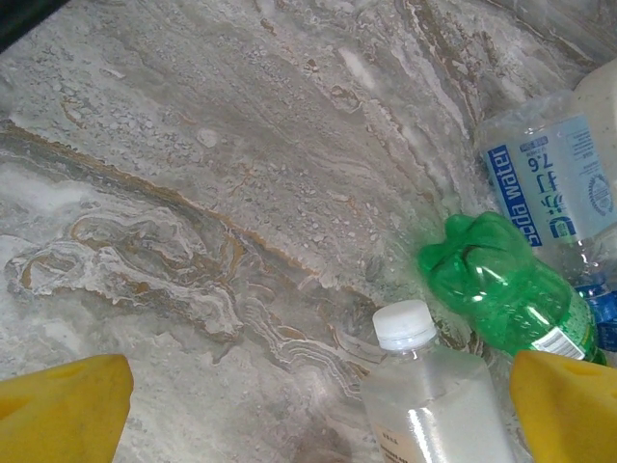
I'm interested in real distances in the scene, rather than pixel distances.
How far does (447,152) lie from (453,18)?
0.115 metres

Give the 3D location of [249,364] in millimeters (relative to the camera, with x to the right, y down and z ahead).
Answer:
(-33, 68, 195)

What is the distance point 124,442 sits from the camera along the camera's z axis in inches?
6.57

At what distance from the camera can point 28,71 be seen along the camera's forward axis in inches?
6.73

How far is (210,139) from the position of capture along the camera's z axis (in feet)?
0.664

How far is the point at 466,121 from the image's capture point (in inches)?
11.26

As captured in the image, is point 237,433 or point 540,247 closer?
point 237,433

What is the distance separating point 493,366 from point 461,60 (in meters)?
0.231

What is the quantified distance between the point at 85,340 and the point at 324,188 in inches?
5.67

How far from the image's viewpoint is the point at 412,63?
271 millimetres

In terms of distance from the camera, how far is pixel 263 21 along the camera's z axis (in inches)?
8.86

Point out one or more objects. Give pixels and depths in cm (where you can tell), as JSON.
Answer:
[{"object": "white-capped clear bottle", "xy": [424, 395]}, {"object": "soda-water bottle", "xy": [549, 178]}, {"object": "green bottle", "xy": [501, 285], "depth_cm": 20.1}]

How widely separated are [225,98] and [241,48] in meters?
0.034

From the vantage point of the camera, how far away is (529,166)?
249 mm

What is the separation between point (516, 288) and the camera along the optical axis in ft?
0.667

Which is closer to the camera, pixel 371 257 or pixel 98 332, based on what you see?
pixel 98 332

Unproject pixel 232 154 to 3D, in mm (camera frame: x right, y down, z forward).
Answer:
(-44, -42, 206)

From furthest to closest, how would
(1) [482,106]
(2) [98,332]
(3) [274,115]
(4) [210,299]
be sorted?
(1) [482,106]
(3) [274,115]
(4) [210,299]
(2) [98,332]
